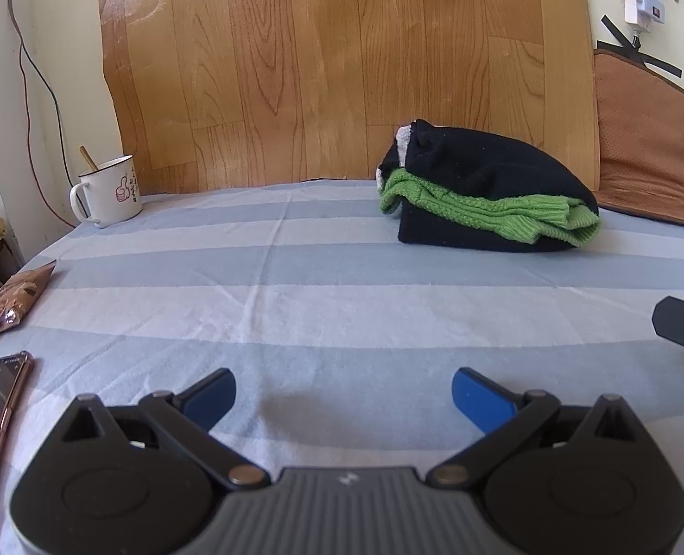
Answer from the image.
Between the striped bed sheet at [294, 297] and the wood-grain panel at [317, 65], which is at greater depth?
wood-grain panel
Determine the additional camera distance of the spot at [371, 311] over the spot at [245, 554]. [millimetres]
167
What is the depth value of the folded black-and-green sweater at [488, 190], in millimetres?
254
